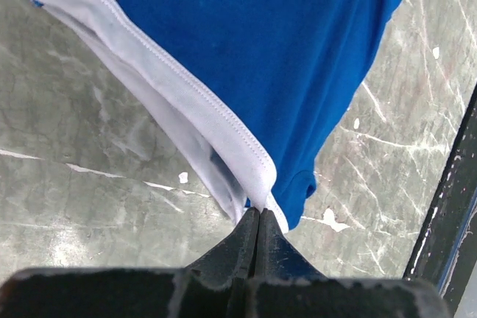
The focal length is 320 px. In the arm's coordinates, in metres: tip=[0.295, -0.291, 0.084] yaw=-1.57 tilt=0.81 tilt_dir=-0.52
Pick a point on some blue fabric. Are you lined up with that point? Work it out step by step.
Blue fabric: pixel (279, 54)
Where the gripper would land if lowered vertically: (221, 188)
Offset right in the picture ≈ 0.035 m
Offset up in the picture ≈ 0.082 m
Picture right, in the arm's axes = (cos(yaw), sin(yaw)) = (cos(-1.57), sin(-1.57)) = (0.001, -1.000)
Picture up, in the arm's axes = (-sin(yaw), cos(yaw)) = (1.000, 0.001)
Move = offset right · picture right + offset up · picture up = 0.035 · (0.001, -1.000) + 0.082 · (1.000, 0.001) = (0.082, -0.035) m
Target = tip + move = (0.295, -0.291) + (0.082, -0.035) = (0.377, -0.326) m
Distance to move = √(0.082² + (-0.035)²) = 0.089 m
Lined up (within 0.02 m)? 0.089 ≥ 0.02, so no
